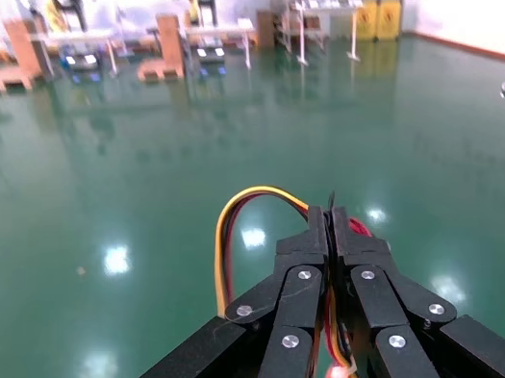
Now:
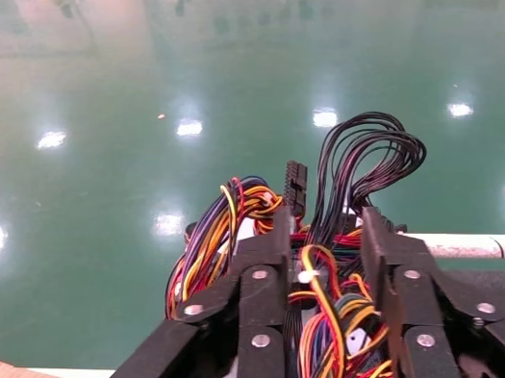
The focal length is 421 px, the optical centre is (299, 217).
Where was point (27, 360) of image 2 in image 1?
out of view
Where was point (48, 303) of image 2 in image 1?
out of view
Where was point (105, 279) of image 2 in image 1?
out of view
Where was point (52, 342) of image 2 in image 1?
out of view
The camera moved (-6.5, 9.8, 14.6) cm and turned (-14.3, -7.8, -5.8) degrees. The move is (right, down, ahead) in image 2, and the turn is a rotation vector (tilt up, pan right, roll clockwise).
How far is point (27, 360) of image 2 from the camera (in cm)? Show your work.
In image 1: out of view, so can't triangulate
Estimated depth ≈ 42.3 cm
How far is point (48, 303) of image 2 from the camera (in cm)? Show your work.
In image 1: out of view, so can't triangulate
Estimated depth ≈ 46.0 cm
